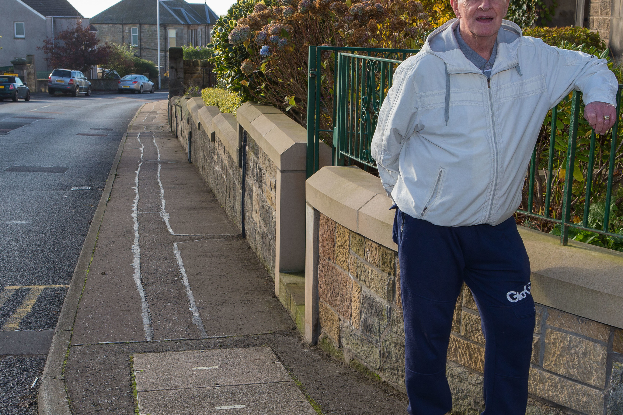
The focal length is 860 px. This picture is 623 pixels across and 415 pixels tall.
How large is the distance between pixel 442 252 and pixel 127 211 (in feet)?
26.3

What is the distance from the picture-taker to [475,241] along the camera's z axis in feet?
11.8

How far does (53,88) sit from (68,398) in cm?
5685

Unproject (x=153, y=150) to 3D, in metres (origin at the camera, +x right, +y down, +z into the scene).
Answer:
(-3.62, -1.29, 19.80)

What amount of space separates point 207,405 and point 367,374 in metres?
0.98

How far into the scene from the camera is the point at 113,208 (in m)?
11.4

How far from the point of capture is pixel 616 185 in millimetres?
4697

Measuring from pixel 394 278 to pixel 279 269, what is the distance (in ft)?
7.57

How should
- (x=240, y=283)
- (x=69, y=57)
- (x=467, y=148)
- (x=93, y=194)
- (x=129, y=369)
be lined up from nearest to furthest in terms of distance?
1. (x=467, y=148)
2. (x=129, y=369)
3. (x=240, y=283)
4. (x=93, y=194)
5. (x=69, y=57)

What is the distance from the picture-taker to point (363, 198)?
193 inches

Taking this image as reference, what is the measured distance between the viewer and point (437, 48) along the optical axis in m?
3.59

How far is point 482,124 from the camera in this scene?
3485 mm

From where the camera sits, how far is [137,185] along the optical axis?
45.3ft

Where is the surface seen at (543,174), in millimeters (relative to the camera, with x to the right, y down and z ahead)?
(1343, -194, 5003)

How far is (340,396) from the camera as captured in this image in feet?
15.5

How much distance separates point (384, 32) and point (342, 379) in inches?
181

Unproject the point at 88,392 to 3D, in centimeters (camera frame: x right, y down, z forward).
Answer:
(-125, 103, 479)

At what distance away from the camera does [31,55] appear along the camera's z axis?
223 feet

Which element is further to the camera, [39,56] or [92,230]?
[39,56]

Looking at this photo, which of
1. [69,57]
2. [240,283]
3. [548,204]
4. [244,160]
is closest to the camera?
[548,204]

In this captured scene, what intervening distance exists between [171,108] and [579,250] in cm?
2382

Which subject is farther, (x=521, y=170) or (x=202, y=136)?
(x=202, y=136)

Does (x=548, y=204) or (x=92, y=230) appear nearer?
(x=548, y=204)
